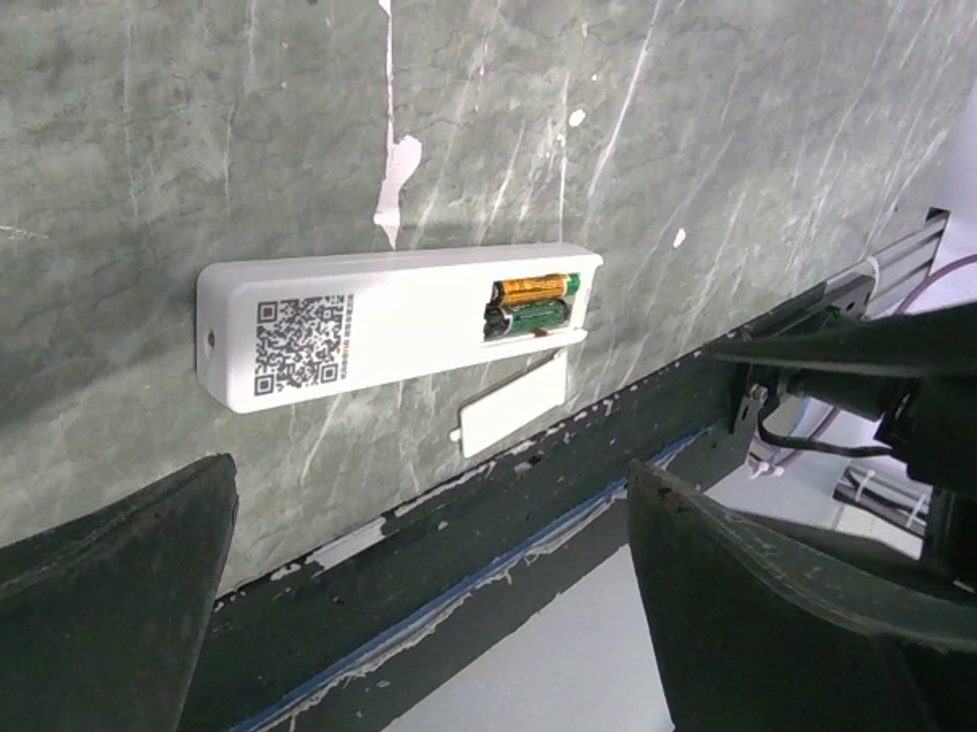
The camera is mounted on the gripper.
### Determine whether the gripper is lined up with the battery at 516,318 to a tolerance of 38mm. Write 1 for yes and 0 for no.
0

### In this picture, how far from the camera is the battery at 516,318 in millimetres? A rough figure will do. Leave out the unit.
241

